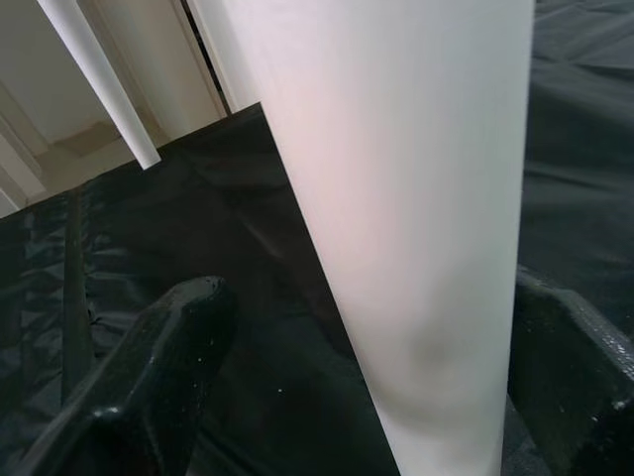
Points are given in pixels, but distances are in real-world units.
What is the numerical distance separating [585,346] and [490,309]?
0.60 inches

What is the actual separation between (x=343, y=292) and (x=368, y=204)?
0.80 inches

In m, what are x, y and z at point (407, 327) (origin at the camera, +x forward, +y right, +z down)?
(0.067, 0.014, 0.015)

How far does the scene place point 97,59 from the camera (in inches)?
16.17

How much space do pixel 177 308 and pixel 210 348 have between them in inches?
0.43

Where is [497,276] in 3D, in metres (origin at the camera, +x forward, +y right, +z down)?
(0.062, 0.027, 0.006)

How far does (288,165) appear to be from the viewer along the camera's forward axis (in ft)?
0.200

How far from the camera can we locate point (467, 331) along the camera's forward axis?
0.216 feet

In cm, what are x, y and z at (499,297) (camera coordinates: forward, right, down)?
(6.4, 2.9, 1.0)

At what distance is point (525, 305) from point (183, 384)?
0.064 metres

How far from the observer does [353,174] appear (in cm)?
5.4

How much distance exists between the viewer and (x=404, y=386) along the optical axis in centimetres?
7.7

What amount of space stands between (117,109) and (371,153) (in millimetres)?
444

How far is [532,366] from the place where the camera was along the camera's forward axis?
0.075 meters

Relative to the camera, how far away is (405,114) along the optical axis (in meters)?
0.049

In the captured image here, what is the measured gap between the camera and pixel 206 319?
73 mm

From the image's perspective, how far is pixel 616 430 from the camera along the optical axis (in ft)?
0.191
